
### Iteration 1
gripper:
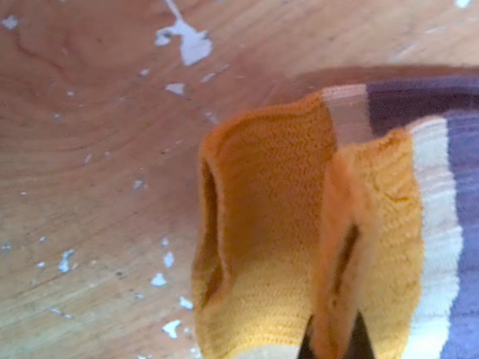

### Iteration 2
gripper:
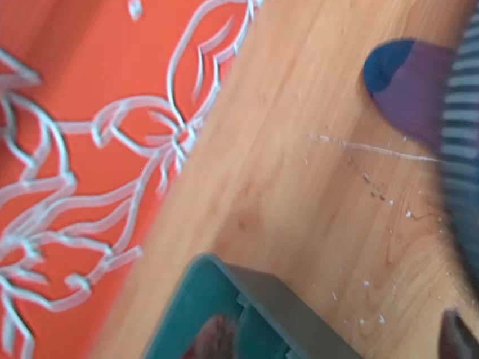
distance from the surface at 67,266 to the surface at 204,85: 276mm
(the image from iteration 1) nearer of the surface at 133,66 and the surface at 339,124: The surface at 339,124
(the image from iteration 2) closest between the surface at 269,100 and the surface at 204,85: The surface at 269,100
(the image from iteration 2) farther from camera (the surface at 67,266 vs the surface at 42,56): The surface at 67,266
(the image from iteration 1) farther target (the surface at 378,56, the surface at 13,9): The surface at 13,9
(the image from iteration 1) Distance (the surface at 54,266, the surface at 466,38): 154mm
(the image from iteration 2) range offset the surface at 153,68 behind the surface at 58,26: 69mm
